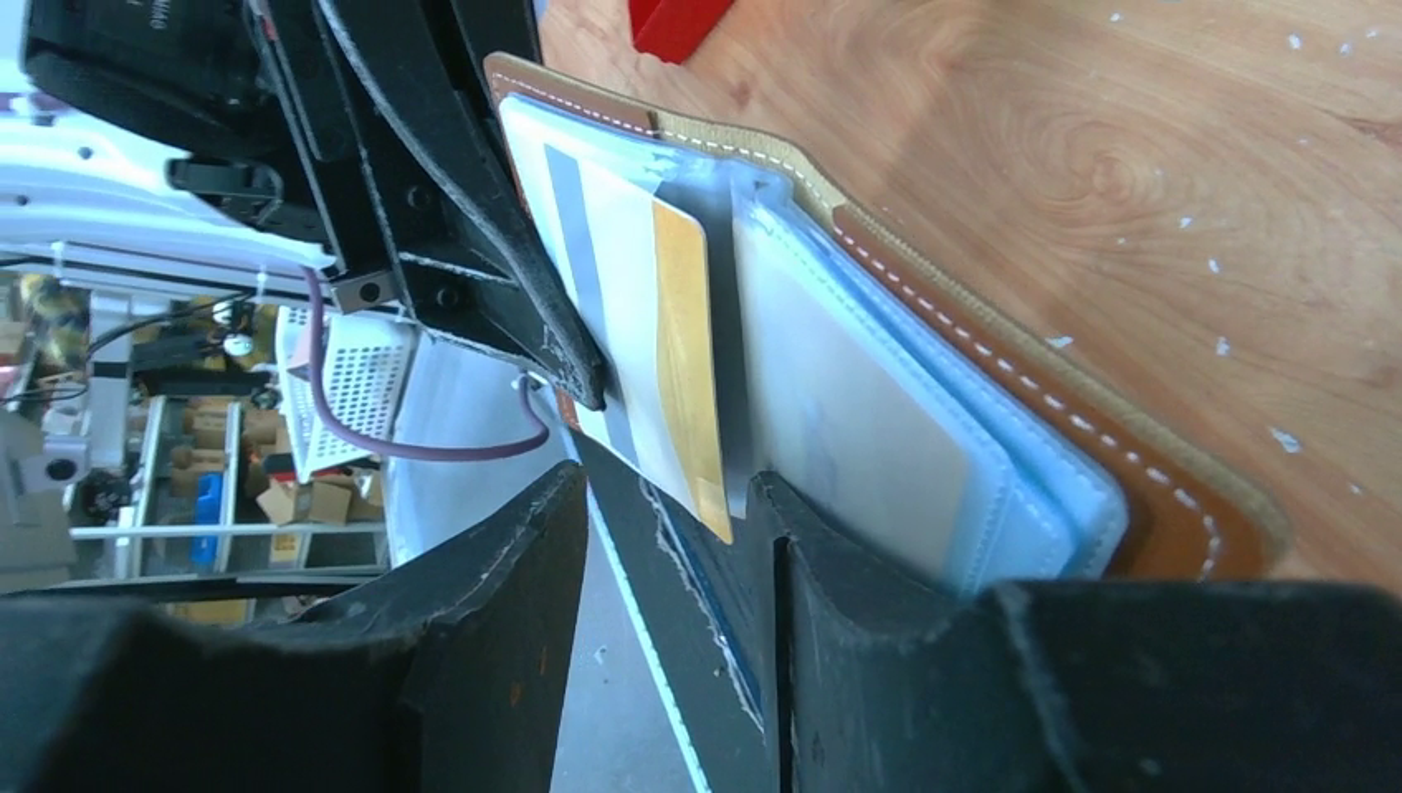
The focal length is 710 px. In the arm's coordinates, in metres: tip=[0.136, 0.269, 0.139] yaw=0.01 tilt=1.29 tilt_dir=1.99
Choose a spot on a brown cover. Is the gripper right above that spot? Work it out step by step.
Brown cover: at (1209, 532)
Spot straight below the gripper: (688, 479)
Offset right in the picture ≈ 0.098 m
Offset up in the picture ≈ -0.012 m
Picture right, in the arm's axes = (cos(yaw), sin(yaw)) = (cos(0.01), sin(0.01)) = (1.000, 0.010)
Picture up, in the arm's axes = (-sin(yaw), cos(yaw)) = (-0.010, 1.000)
Move = offset right * picture right + offset up * picture up = 0.098 * (1.000, 0.010) + (-0.012) * (-0.010, 1.000) = (0.098, -0.011) m
Target = tip + move = (0.136, 0.269) + (0.098, -0.011) = (0.234, 0.258) m
Distance to move = sqrt(0.098^2 + (-0.011)^2) = 0.099 m
Lined up (within 0.02 m)? 0.099 >= 0.02, so no
